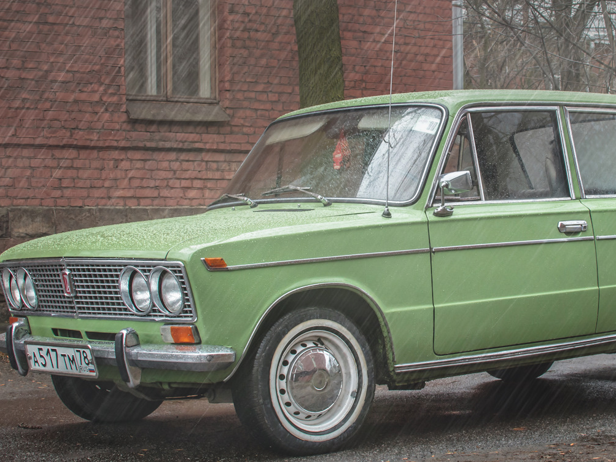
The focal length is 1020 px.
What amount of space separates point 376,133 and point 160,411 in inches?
94.0

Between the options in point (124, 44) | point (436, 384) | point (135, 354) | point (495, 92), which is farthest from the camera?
point (124, 44)

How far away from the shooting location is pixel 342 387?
499 centimetres

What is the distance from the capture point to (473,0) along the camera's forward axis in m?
12.6

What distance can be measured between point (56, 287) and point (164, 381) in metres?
0.97

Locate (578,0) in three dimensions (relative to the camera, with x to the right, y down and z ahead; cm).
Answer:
(309, -264, 1136)

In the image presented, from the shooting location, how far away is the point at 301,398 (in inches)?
192

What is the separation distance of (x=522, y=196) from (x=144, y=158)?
6197 mm

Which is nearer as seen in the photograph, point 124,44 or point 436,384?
point 436,384

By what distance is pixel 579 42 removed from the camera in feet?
38.3

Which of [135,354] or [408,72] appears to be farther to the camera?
[408,72]

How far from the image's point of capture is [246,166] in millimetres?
6247

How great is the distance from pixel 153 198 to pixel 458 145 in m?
6.08

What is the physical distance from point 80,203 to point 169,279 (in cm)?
637

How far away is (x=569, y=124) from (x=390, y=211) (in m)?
1.51

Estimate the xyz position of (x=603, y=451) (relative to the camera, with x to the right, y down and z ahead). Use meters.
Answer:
(1.39, 1.04, 4.71)

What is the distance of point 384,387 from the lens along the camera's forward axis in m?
7.46

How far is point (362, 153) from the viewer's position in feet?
18.2

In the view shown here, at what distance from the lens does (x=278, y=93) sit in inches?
469

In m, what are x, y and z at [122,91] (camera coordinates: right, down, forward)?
(-1.95, -1.48, 11.03)

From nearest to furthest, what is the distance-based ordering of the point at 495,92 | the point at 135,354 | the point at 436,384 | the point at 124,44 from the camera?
the point at 135,354 → the point at 495,92 → the point at 436,384 → the point at 124,44

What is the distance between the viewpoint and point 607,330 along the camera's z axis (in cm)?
582

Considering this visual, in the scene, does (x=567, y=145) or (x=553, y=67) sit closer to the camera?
(x=567, y=145)
